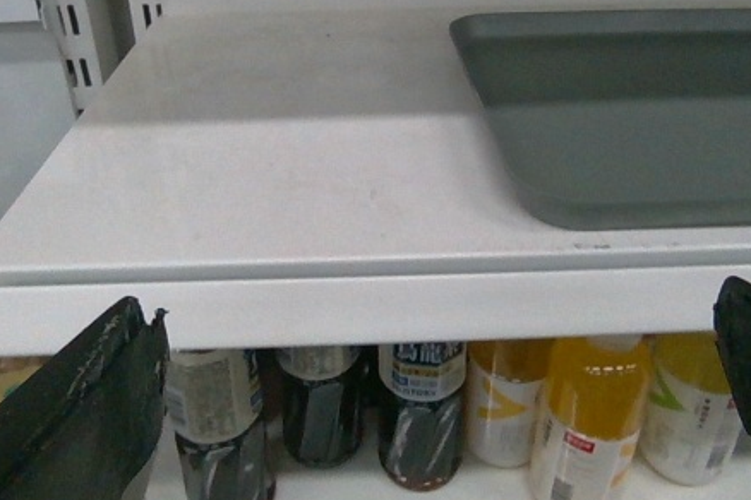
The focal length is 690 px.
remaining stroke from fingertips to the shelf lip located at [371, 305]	142 millimetres
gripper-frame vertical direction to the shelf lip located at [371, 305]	down
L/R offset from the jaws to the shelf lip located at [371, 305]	5 millimetres to the left
